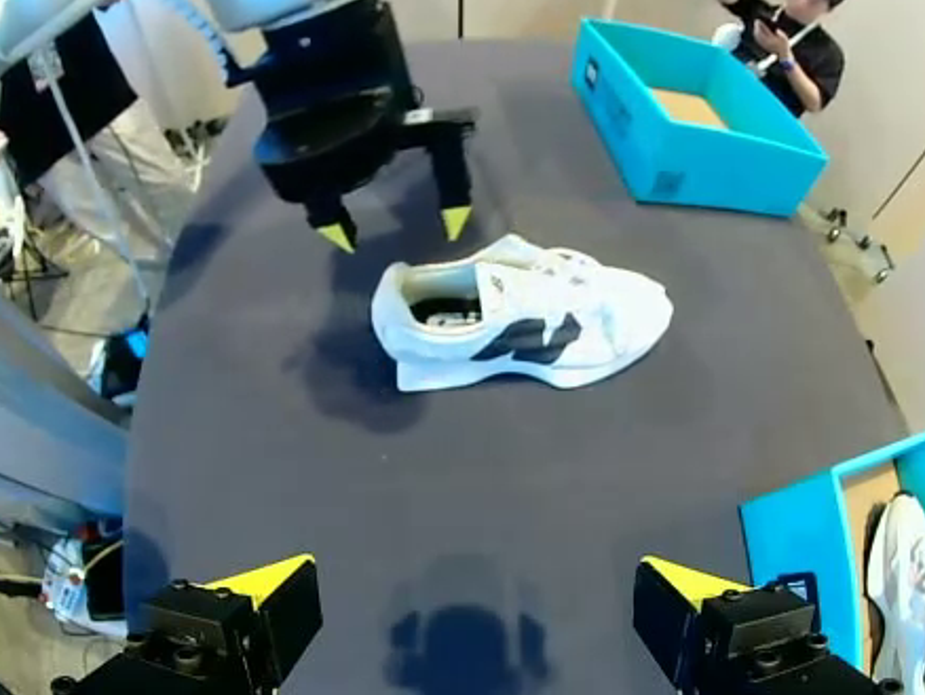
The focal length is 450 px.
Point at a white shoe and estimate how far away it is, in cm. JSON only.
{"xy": [514, 317], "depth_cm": 35.0}
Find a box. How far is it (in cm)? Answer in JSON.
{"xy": [831, 516], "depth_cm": 25.5}
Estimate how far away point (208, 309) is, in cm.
45.4
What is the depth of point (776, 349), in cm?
45.7
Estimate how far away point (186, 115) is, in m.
1.601
